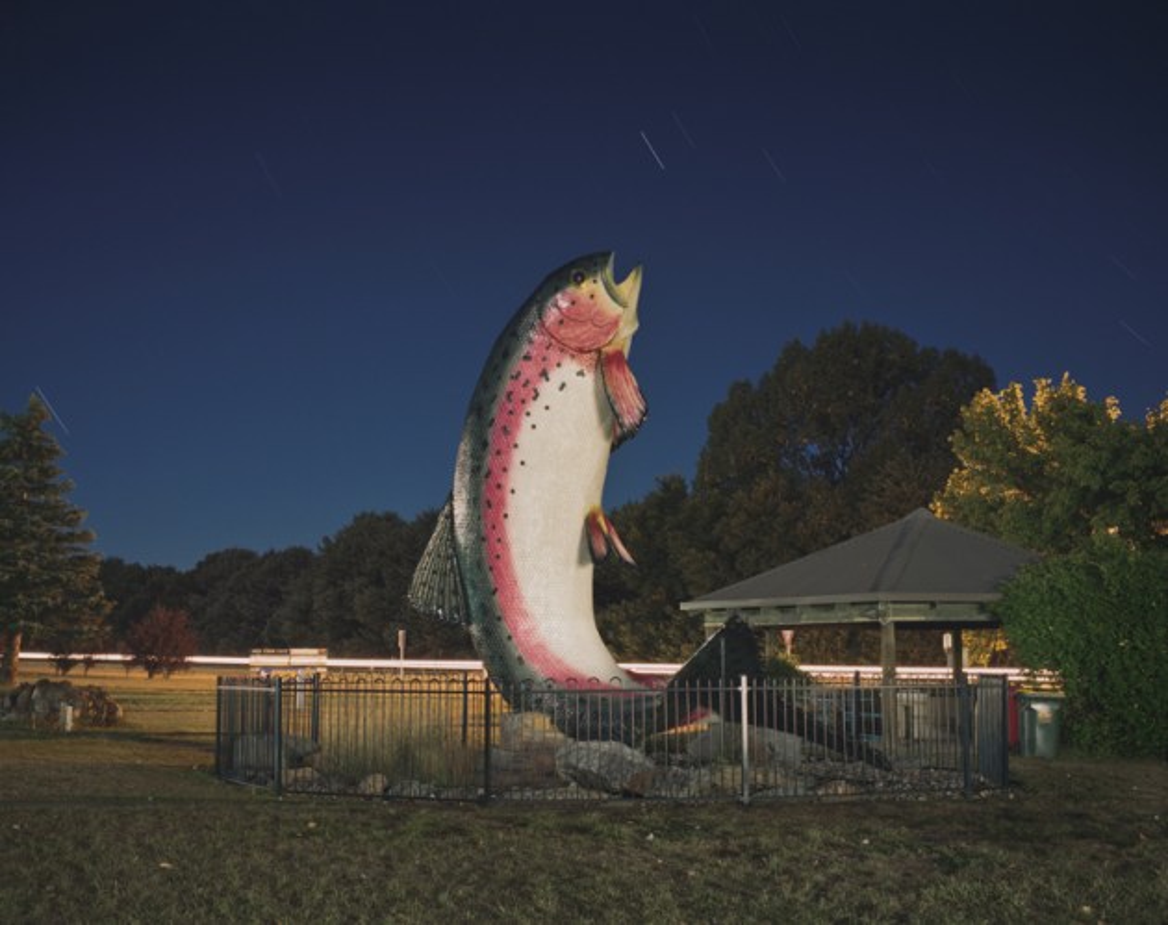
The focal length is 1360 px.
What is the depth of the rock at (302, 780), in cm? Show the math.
Endpoints: (284, 778), (320, 778)
Physical size ≈ 36.9 cm
Apparent size = 320 − 284 = 36 px
Depth = focal length × physical size / apparent size = 1360 × 36.9 / 36 = 1394.0 cm
